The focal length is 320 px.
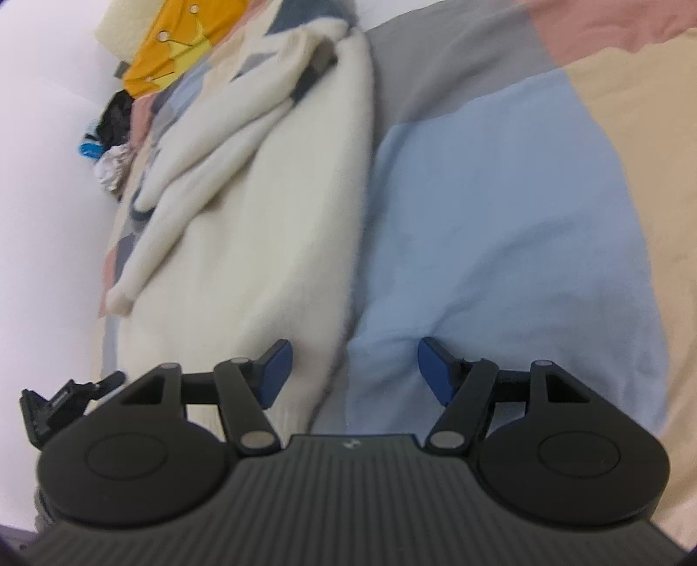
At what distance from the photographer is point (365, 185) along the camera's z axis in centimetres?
18.0

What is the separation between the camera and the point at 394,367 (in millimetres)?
137

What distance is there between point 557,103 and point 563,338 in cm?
11.5

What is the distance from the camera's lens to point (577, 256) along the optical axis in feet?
0.342

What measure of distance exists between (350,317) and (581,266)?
0.356 feet

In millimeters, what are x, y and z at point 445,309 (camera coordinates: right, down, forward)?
(38, 17, 137)

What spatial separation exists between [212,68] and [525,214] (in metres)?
0.812

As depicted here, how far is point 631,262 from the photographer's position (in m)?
0.088

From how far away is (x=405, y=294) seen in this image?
0.478ft

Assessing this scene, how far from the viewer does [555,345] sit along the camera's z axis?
0.343 ft

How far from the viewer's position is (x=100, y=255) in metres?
1.175

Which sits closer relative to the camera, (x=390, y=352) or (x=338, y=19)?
(x=390, y=352)

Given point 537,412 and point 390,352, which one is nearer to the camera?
point 537,412

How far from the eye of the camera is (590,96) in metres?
0.116

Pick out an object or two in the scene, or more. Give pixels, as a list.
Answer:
- fluffy cream-white knitted garment (244, 209)
- white wall (39, 153)

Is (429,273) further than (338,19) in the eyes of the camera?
No

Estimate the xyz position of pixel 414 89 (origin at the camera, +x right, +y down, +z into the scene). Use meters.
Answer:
(0.038, -0.120, 0.187)

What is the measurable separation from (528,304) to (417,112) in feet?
0.427
